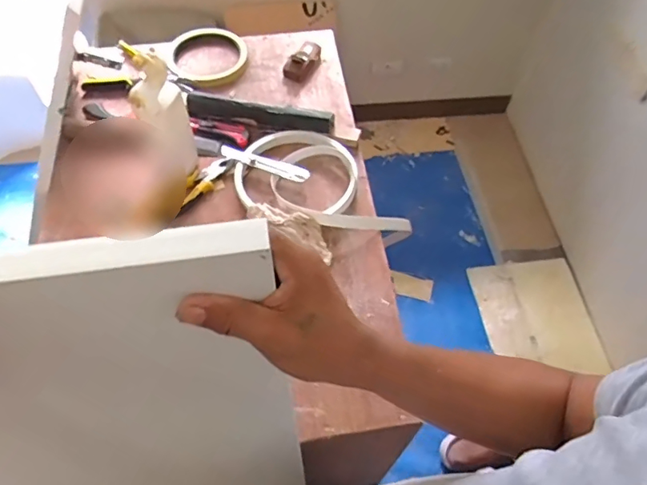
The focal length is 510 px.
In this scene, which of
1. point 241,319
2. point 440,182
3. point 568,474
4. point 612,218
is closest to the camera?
point 568,474

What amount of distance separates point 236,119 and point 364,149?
107.9 centimetres

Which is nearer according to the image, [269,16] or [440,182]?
[269,16]

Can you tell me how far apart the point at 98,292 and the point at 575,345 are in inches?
64.28

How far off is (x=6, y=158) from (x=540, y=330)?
2062mm

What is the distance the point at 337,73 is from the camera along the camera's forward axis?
1.180m

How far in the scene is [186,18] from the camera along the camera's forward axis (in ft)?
5.807

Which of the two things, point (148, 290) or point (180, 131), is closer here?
point (148, 290)

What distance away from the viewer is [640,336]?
156.5 centimetres

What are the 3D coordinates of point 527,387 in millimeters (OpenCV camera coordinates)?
(165, 118, 410)

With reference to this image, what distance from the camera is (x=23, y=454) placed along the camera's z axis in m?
0.465

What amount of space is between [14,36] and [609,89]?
6.605ft

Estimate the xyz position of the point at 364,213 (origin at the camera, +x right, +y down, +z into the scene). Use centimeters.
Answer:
(7.8, -5.5, 95.7)

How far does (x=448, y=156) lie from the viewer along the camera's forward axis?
2.034 metres

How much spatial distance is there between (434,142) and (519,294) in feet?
2.398

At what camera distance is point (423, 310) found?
1.665m

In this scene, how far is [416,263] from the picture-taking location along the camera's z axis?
5.655ft

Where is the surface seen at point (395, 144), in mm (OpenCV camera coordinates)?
(292, -399, 2057)

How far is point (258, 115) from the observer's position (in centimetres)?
104.0

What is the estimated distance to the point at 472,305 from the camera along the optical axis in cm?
166.2

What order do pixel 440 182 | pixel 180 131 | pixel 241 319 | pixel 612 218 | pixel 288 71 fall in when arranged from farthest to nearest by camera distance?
pixel 440 182 > pixel 612 218 > pixel 288 71 > pixel 180 131 > pixel 241 319

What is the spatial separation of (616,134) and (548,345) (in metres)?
0.665

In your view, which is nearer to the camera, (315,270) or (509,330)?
(315,270)
